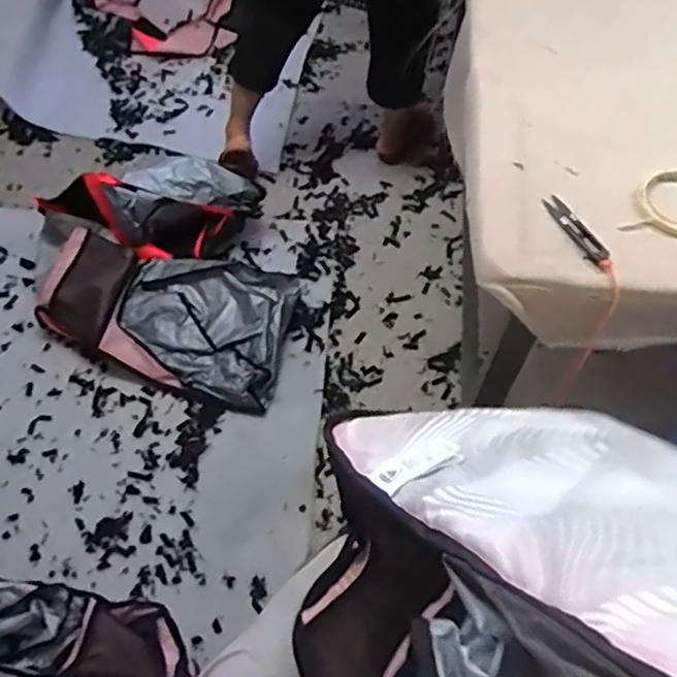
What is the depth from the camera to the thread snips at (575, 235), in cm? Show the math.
Edge pixels: (546, 198), (610, 269)
Real size across the line of sight: about 10.1 cm
Apparent size = sqrt((610 - 546)^2 + (269 - 198)^2) = 96 px
Focal length: about 660 px
Depth = focal length * real size / apparent size = 660 * 10.1 / 96 = 69.4 cm
